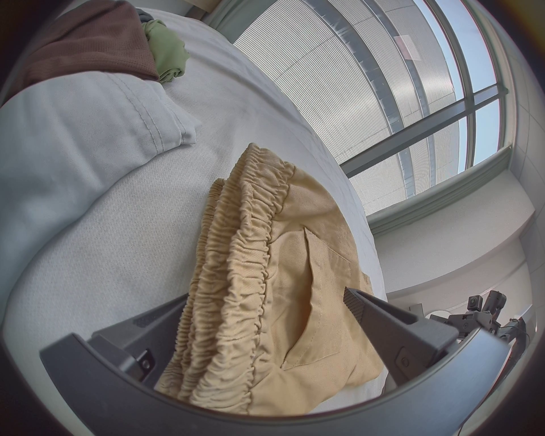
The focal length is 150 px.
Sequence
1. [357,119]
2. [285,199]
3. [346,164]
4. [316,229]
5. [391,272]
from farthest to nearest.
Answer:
1. [391,272]
2. [346,164]
3. [357,119]
4. [316,229]
5. [285,199]

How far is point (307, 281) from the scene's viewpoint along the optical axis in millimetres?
112

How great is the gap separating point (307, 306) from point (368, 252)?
0.658 meters

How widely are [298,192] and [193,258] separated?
86mm

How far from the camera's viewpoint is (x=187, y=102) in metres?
0.132

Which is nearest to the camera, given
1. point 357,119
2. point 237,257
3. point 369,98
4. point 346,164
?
point 237,257

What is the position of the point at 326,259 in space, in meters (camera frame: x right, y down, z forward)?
(0.062, 0.047, 0.158)

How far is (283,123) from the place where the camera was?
0.358 meters

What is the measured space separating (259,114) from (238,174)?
0.257 metres

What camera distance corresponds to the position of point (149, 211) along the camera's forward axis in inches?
3.09

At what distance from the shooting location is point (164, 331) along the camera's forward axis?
4.7cm

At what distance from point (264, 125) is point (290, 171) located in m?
0.226

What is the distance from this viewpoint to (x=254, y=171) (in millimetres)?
80

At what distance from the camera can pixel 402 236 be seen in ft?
4.926

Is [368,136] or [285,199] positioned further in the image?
[368,136]

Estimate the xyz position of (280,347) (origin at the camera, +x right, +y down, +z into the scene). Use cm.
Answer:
(0.5, 8.9, 8.2)

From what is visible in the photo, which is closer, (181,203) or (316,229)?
(181,203)

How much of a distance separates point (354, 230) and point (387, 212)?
4.595 ft

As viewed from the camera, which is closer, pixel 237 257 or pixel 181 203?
pixel 237 257

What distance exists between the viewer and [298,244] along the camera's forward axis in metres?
0.116

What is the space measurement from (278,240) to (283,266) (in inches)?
1.02

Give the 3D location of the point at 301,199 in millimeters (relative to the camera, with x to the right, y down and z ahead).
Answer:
(21, -14, 105)

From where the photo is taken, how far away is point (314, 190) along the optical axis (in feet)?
0.383
